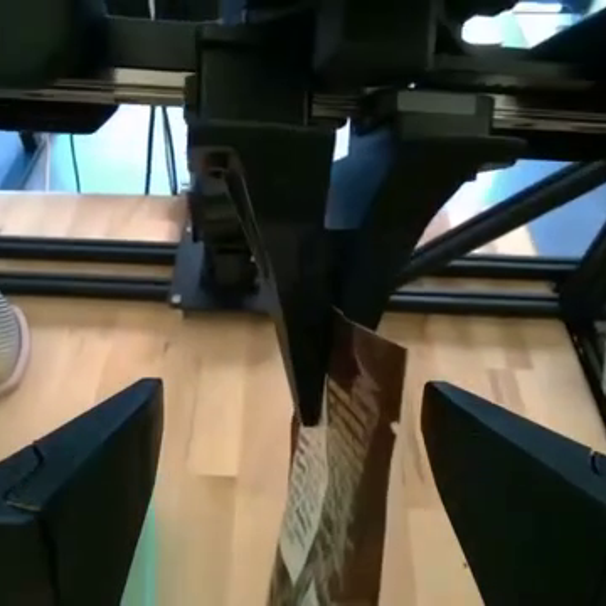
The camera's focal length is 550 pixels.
Horizontal alignment with the brown packet at (330, 544) requires moving which way, left or right?
a) right
b) left
a
Where does the brown packet at (330, 544) lie vertically with respect to the gripper's line of approach, according to the wrist camera?
a) down 3.7 cm
b) up 3.7 cm
a
